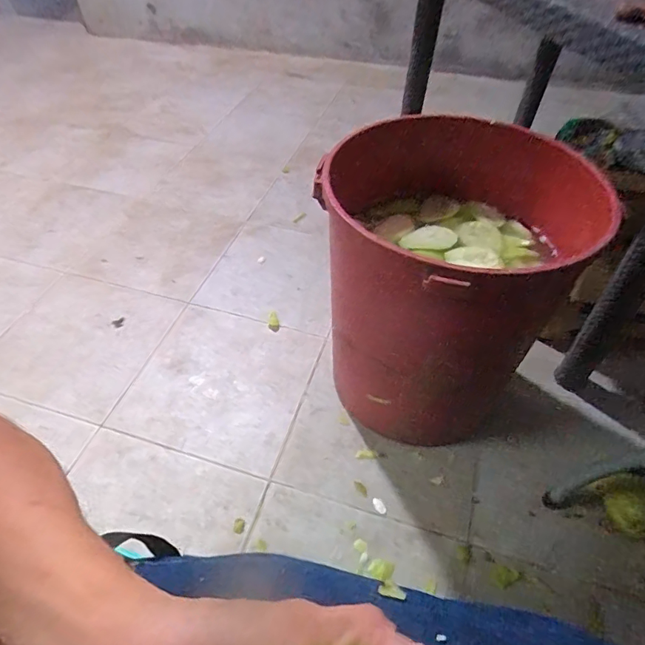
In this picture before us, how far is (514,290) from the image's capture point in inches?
21.75

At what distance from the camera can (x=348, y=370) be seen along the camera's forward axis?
90.3 cm

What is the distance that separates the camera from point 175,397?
1040mm

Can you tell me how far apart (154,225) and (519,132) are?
1.130m

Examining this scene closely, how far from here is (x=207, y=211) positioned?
1565 millimetres

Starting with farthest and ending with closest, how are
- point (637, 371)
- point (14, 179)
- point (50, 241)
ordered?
point (14, 179) > point (50, 241) > point (637, 371)

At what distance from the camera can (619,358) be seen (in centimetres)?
110.6

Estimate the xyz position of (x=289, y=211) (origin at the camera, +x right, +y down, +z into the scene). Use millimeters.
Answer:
(-109, -366, 1515)

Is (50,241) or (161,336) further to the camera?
(50,241)

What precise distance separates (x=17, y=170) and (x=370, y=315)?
66.43 inches

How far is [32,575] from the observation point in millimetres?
217

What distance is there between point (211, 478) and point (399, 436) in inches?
15.42

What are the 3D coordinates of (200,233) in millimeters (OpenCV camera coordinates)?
(-386, -282, 1452)

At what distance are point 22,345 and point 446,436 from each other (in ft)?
3.438

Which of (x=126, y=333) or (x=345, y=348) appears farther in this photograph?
(x=126, y=333)

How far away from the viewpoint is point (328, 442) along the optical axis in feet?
3.181

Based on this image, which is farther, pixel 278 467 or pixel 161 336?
pixel 161 336

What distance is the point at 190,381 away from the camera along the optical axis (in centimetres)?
106.6

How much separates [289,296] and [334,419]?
1.243 feet

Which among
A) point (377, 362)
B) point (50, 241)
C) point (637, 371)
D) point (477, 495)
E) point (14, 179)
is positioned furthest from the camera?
point (14, 179)

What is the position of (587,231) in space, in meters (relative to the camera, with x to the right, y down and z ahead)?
(0.502, -0.171, 0.867)

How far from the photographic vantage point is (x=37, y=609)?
20.3 cm

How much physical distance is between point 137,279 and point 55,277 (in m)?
0.246
